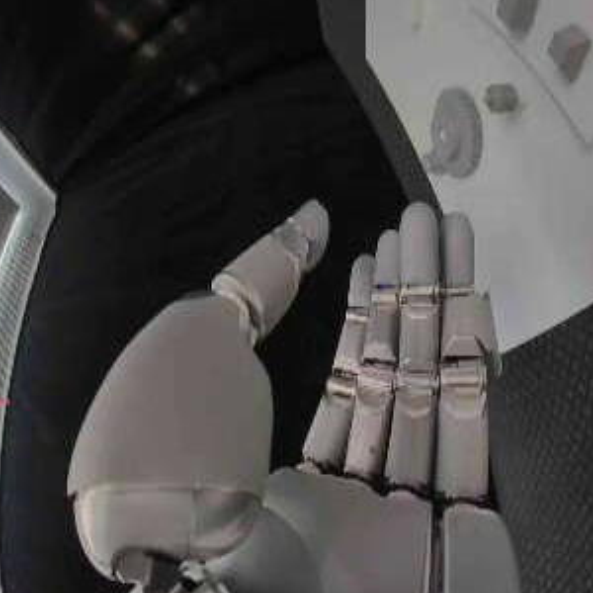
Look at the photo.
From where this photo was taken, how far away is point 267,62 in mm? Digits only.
1219
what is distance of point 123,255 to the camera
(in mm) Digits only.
1057
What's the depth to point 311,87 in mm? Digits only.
1154
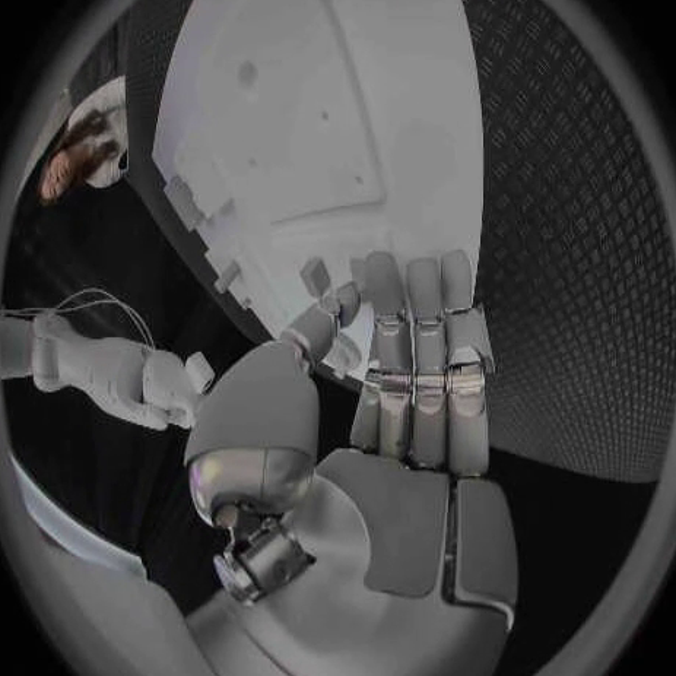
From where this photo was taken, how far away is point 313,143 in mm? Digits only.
85
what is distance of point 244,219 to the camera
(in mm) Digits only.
177
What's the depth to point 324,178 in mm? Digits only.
97
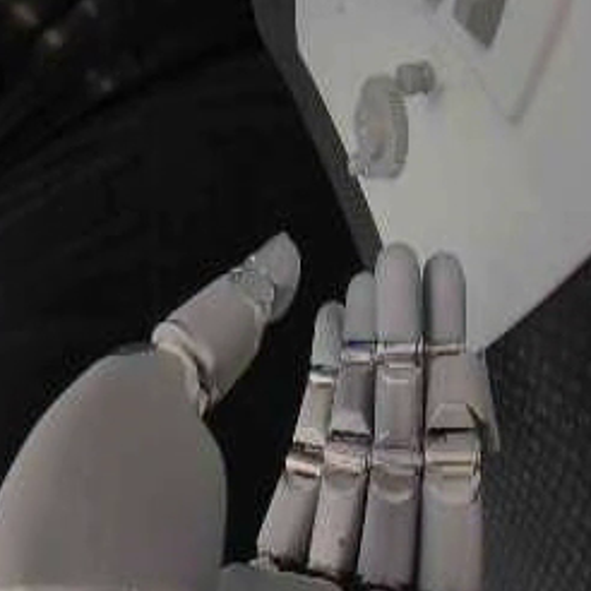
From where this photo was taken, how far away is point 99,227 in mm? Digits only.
990
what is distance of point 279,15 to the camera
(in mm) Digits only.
453
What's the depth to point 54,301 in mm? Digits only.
881
